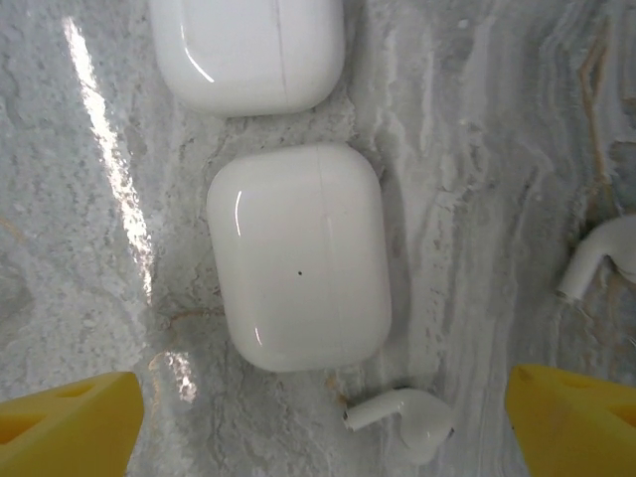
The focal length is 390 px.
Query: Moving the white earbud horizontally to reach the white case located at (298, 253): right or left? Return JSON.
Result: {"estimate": "left"}
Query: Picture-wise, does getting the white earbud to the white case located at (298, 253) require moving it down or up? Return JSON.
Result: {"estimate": "up"}
